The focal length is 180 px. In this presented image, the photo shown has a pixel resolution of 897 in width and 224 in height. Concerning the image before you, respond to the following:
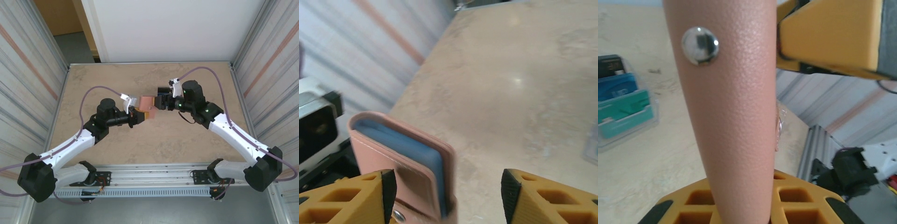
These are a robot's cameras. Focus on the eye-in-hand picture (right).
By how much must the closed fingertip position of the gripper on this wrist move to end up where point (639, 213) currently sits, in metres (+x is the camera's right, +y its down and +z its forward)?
(-0.145, 0.107, 0.152)

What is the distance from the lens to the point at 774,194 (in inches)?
2.61

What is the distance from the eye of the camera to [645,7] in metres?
0.609

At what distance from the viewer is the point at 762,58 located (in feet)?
0.120

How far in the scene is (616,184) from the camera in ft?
0.832

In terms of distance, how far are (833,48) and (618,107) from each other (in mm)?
316

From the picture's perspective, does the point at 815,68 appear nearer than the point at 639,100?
Yes

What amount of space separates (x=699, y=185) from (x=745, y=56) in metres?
0.060

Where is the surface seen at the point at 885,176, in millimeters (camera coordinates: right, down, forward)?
(279, 132, 360)

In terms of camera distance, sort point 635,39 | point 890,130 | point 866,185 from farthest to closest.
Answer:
point 890,130
point 635,39
point 866,185

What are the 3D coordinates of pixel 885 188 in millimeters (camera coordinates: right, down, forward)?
(527, 295, 681)

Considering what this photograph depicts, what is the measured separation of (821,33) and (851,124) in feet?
2.356

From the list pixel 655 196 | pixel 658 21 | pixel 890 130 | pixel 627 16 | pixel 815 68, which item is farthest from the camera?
pixel 890 130

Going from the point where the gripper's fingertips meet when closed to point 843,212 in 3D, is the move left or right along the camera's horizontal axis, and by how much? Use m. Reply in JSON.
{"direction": "right", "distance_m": 0.029}

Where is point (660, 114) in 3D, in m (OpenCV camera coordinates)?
(-0.172, 0.007, 0.368)

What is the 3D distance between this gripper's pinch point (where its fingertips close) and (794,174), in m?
0.411

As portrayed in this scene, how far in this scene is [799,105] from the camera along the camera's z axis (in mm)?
732

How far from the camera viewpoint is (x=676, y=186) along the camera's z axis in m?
0.294

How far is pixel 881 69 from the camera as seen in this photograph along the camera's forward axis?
72 mm

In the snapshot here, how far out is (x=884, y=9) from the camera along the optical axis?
0.065m

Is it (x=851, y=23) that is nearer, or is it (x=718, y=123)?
(x=718, y=123)

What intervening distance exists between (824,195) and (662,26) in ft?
2.207

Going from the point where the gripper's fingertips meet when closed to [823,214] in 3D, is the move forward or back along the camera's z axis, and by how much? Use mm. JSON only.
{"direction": "back", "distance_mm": 40}

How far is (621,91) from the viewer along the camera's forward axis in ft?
0.983

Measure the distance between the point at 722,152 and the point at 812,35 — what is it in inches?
2.44

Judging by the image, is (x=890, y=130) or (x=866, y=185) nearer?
(x=866, y=185)

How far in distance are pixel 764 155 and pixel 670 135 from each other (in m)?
0.343
